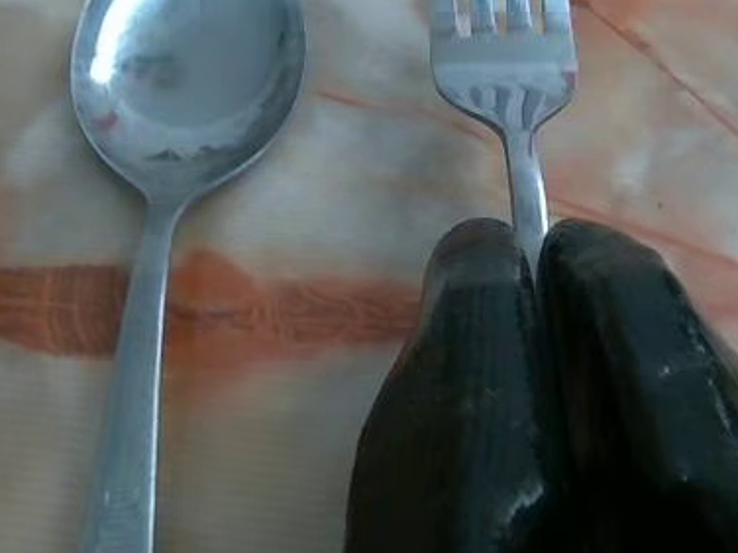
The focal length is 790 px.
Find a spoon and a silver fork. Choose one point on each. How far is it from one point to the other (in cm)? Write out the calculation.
Spoon: at (187, 48), depth ≈ 12.1 cm
Silver fork: at (511, 73), depth ≈ 13.6 cm
Offset across the image ≈ 5.1 cm
Depth offset = 13.6 - 12.1 = 1.5 cm
Straight-line distance = √(offset across the image² + depth offset²) = √(5.1² + 1.5²) = 5.3 cm
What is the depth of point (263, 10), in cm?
12.8
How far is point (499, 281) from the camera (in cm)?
8.7
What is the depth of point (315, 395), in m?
0.102
